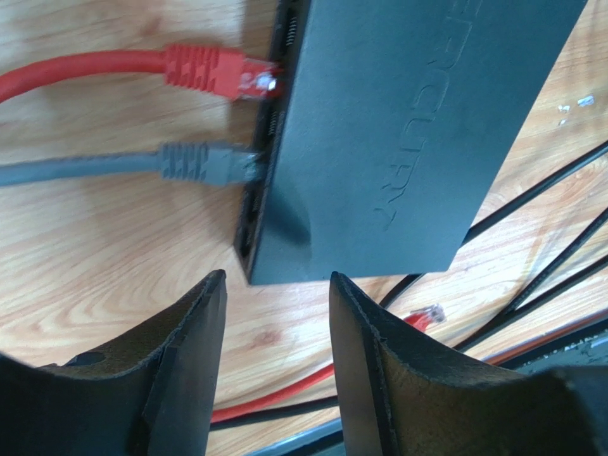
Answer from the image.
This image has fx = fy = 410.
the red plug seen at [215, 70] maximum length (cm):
3.2
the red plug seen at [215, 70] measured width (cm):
1.3
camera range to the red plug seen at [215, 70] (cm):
11.7
